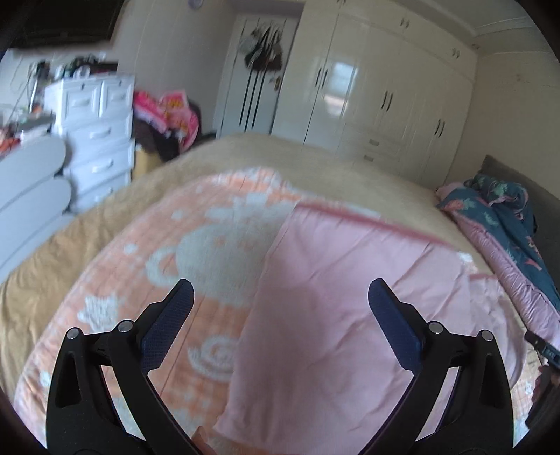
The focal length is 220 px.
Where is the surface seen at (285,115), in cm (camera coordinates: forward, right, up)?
(232.5, 6.0, 126.5)

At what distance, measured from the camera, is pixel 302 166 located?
38.08 inches

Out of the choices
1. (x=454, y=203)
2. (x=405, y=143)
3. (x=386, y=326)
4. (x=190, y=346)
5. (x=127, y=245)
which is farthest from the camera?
(x=405, y=143)

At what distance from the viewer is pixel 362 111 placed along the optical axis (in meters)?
2.15

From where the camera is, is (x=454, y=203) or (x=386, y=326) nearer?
(x=386, y=326)

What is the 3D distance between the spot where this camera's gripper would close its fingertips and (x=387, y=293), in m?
0.07

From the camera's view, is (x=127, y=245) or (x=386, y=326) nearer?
(x=386, y=326)

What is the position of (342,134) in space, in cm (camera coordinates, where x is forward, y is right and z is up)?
(233.3, 74.1, 105.2)

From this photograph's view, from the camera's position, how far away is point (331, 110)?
2210 millimetres

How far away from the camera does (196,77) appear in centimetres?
202.1

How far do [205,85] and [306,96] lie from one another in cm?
136.0

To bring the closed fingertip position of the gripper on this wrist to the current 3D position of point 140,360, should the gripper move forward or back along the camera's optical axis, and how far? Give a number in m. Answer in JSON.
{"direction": "back", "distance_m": 0.080}

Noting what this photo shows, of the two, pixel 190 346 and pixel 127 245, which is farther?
pixel 127 245

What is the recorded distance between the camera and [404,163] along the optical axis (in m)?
2.35

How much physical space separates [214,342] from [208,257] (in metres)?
0.15

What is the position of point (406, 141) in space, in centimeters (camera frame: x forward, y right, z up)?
(220.9, 157.3, 101.5)

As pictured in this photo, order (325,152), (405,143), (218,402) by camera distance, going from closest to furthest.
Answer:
(218,402) → (325,152) → (405,143)

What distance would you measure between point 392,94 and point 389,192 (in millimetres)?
1811

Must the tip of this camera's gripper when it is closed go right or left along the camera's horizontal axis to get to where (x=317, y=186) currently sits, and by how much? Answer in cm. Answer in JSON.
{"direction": "right", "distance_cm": 14.0}

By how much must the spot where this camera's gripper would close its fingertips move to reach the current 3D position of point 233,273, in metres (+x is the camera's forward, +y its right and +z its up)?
(0.201, -0.074, -0.046)

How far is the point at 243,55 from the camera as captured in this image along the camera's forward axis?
2394 millimetres

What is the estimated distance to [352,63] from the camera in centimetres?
186.5

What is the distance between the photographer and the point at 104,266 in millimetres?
248

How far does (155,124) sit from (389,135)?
2443 mm

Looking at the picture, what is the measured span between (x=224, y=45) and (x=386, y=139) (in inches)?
101.67

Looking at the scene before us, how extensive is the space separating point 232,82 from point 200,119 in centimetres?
126.4

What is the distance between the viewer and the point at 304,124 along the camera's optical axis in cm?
234.7
